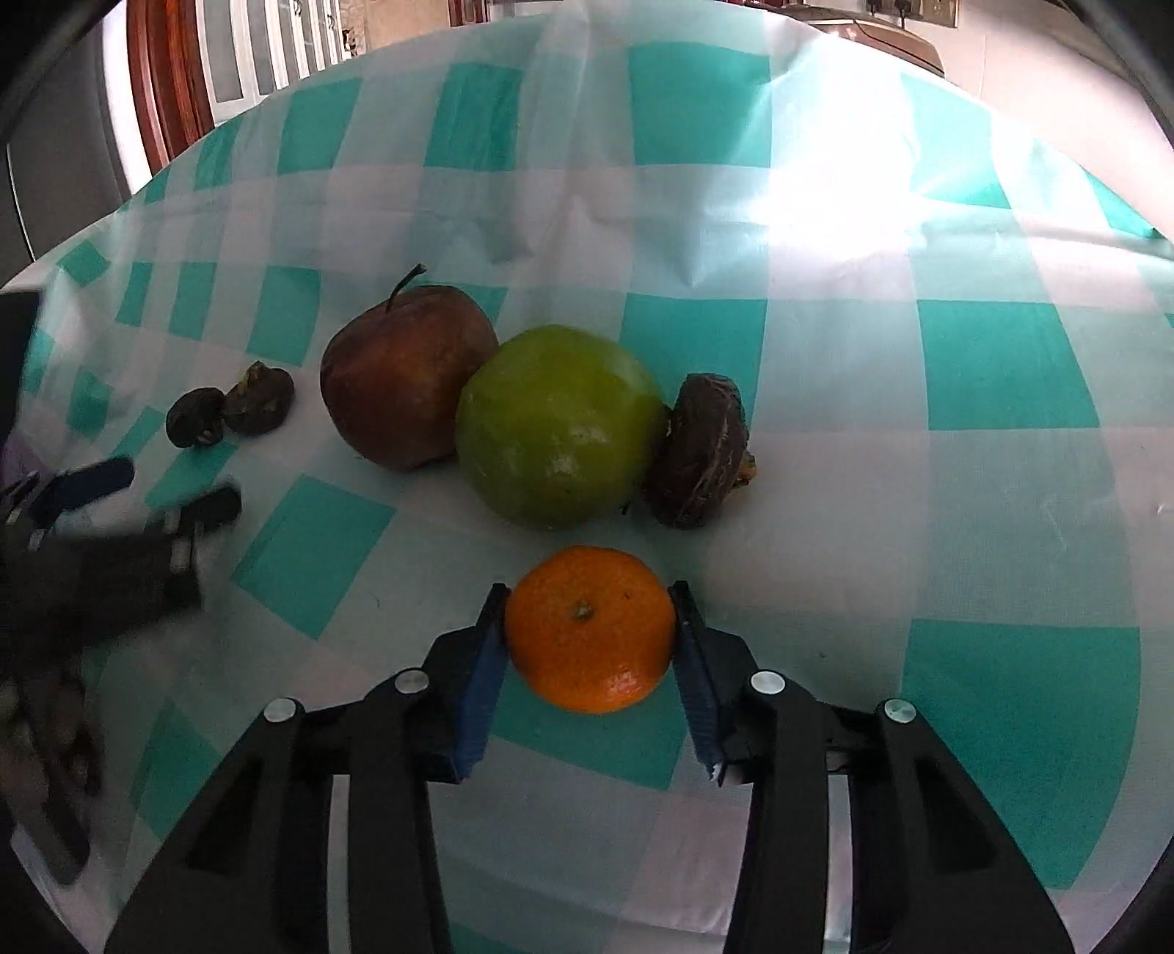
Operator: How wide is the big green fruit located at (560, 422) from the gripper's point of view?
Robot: About 5 centimeters.
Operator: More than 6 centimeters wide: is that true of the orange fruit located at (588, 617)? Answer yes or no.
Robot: No.
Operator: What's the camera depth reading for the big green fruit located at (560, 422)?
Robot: About 11 centimeters.
